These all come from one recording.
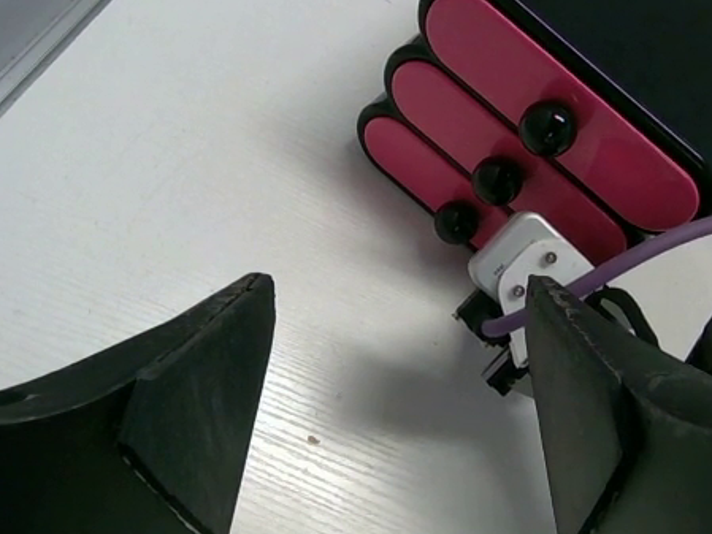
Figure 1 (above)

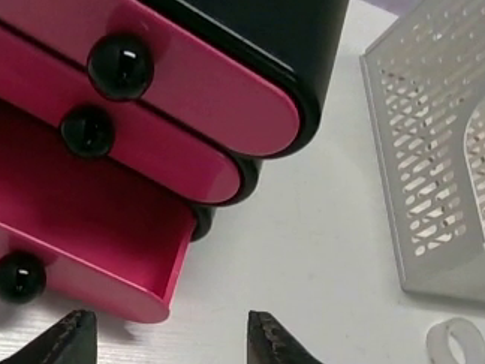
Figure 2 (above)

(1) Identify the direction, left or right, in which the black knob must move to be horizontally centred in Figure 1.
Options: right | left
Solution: left
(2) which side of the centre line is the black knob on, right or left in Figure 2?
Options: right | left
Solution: left
